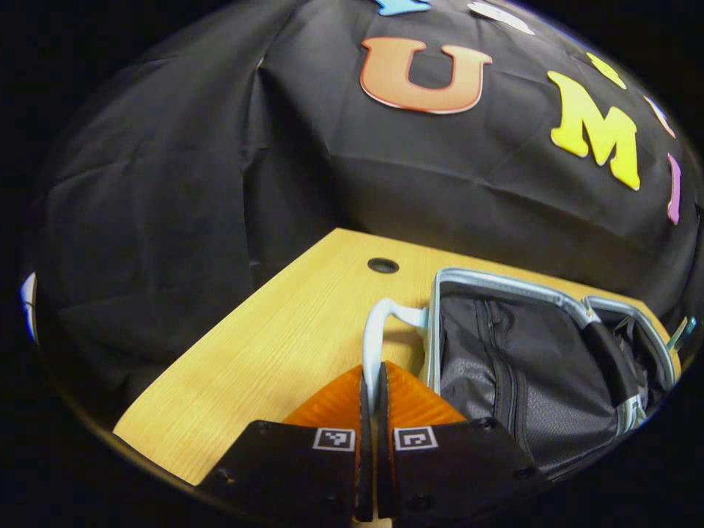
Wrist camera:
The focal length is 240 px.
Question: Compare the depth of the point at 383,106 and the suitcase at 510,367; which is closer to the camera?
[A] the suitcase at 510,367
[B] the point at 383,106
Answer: [A] the suitcase at 510,367

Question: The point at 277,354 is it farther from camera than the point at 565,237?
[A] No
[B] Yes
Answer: [A] No

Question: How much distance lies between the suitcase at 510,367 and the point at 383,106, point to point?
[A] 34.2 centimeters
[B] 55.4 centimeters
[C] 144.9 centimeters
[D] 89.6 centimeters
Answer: [B] 55.4 centimeters

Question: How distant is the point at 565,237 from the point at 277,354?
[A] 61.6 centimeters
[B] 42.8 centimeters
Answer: [A] 61.6 centimeters

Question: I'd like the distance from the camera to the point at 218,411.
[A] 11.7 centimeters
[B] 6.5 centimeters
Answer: [A] 11.7 centimeters

